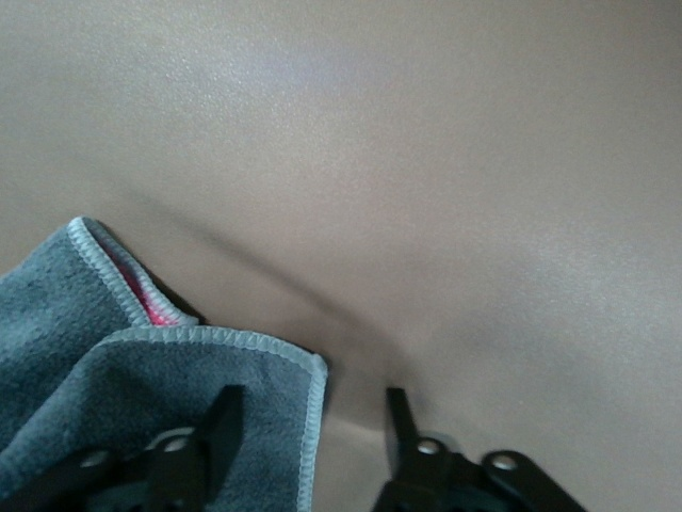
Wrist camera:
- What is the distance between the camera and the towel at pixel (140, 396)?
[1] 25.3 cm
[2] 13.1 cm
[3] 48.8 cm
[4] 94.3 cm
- 2
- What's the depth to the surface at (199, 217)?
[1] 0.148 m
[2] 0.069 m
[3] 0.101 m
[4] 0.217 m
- 1
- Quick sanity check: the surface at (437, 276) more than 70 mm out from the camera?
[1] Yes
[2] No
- 1
